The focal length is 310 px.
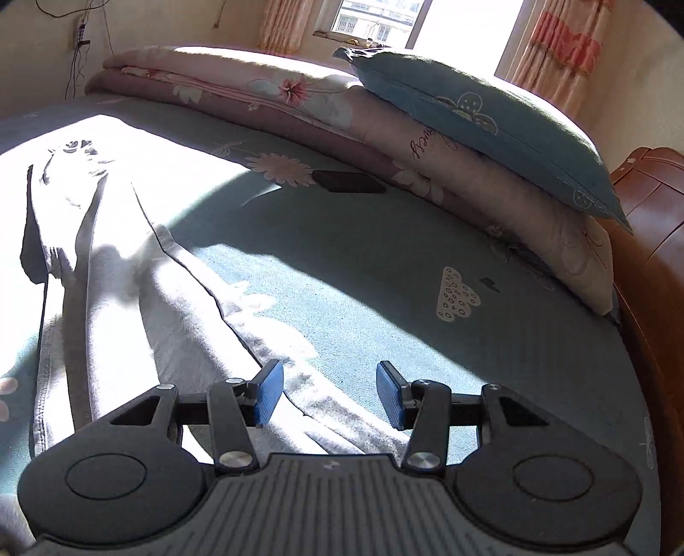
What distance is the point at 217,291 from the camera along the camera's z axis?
0.278 metres

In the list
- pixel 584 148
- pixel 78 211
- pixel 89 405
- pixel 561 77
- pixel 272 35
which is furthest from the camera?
pixel 272 35

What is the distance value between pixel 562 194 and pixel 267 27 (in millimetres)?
2362

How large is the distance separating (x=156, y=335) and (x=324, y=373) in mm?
149

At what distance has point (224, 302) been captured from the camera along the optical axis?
0.271 m

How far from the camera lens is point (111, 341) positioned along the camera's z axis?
0.653 ft

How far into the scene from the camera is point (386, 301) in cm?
36.7

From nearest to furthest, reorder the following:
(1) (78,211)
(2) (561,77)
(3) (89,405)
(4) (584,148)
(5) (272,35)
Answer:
(3) (89,405), (1) (78,211), (4) (584,148), (2) (561,77), (5) (272,35)

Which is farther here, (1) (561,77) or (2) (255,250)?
(1) (561,77)

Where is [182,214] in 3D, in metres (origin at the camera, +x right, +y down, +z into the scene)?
(-0.195, -0.104, 0.380)

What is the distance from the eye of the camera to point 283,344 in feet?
0.888

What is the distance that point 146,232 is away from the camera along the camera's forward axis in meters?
0.334

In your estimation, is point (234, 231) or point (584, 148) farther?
point (584, 148)

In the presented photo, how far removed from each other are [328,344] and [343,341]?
0.60 inches

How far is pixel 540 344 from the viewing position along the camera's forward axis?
0.405 m

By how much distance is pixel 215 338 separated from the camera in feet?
0.759

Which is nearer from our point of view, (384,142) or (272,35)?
(384,142)

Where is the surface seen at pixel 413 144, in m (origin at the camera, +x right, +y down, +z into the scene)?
(0.173, -0.309, 0.596)

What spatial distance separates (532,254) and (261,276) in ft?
1.944

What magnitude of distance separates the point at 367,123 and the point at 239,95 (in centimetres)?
37.4

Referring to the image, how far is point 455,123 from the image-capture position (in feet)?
1.773

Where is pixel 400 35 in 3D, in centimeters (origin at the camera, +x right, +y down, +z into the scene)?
(50.3, -184.5, 168.5)

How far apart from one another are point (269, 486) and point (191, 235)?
1.168 feet
